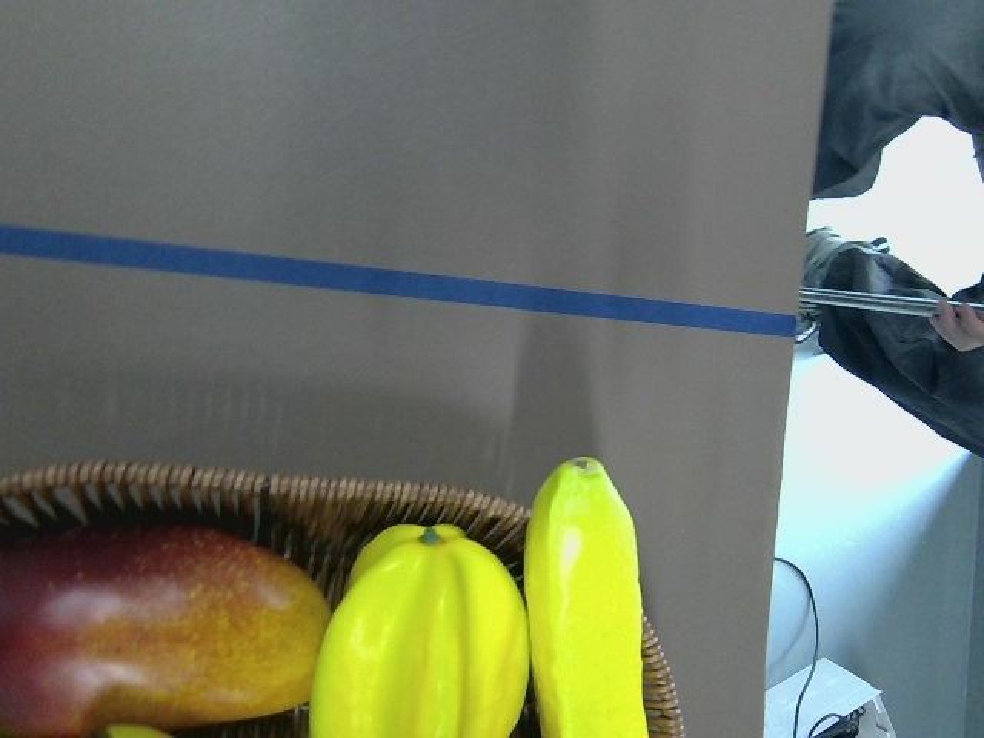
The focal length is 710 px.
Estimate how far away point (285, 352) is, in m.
0.275
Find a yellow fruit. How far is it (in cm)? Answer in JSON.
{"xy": [422, 638], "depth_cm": 21.1}
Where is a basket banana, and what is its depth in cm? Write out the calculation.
Position in the image: (585, 600)
Opposite edges: (527, 604), (642, 595)
Apparent size = √((642 - 527)² + (604 - 595)²) = 115 px
Physical size ≈ 3.7 cm
Distance from the camera = focal length × physical size / apparent size = 710 × 3.7 / 115 = 22.8 cm
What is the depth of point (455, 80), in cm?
28.7
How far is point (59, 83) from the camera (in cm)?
25.4
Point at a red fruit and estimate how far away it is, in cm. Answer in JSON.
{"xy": [137, 629], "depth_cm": 20.4}
